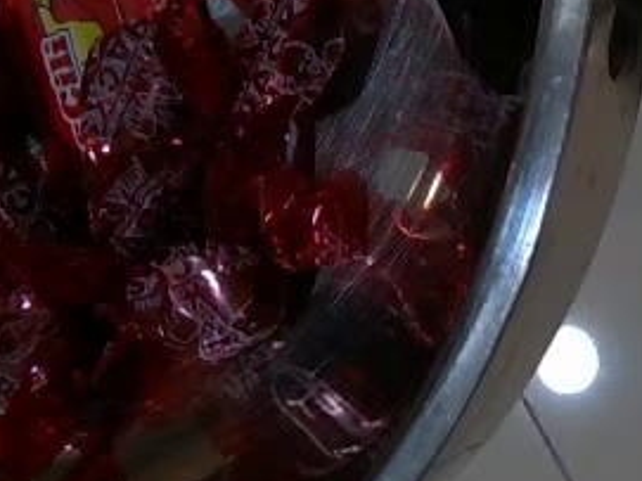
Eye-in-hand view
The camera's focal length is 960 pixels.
Depth of the spot at (562, 456) from the viewer (inches)? ~26.6 in
From this vantage point, how far off is the spot at (114, 93) (inches)? ~5.5 in
State how much farther from the camera the spot at (171, 117) is than the spot at (515, 247). (Unit: inches) ~2.5 in
Given 6.9 in, is the spot at (257, 98) nearer the camera than that? (Y/N) Y
Give me the direct distance from the spot at (114, 93) to the spot at (171, 117). (Unit: inches) ~0.4 in
